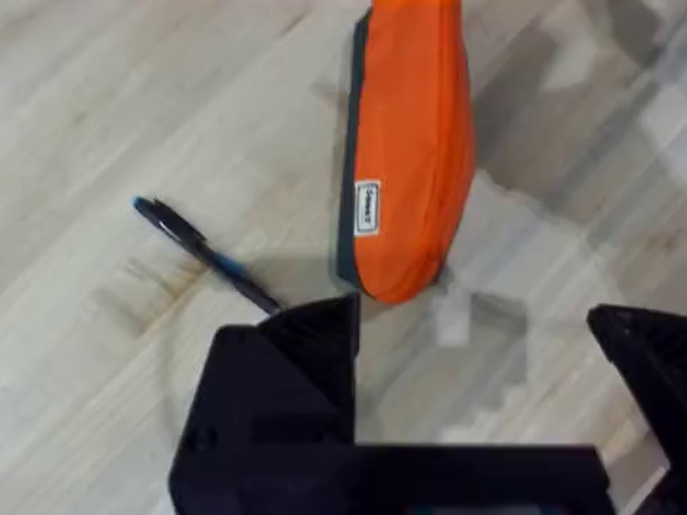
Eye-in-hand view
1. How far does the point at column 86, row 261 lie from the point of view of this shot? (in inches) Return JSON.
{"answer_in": 14.9}
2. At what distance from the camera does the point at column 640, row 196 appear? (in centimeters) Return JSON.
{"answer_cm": 40.4}
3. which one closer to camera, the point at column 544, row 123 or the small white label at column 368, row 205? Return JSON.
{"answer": "small white label at column 368, row 205"}
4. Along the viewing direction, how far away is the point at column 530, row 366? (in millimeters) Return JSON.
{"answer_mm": 391}
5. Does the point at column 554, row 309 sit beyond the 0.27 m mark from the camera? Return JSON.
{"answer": true}
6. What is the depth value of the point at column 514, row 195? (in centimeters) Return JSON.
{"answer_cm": 39.8}
